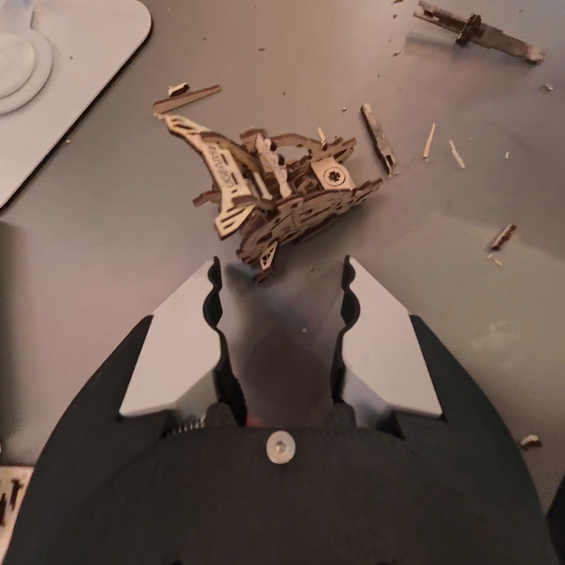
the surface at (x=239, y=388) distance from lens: 0.14 metres
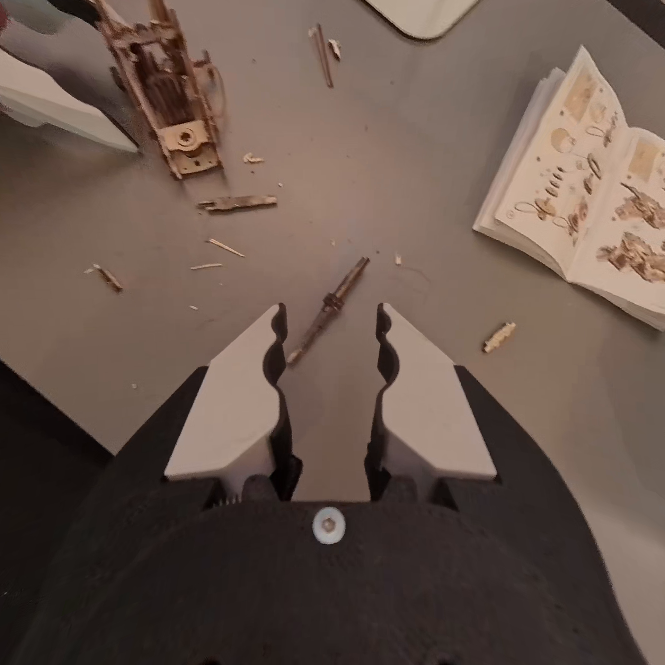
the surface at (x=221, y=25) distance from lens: 0.22 metres
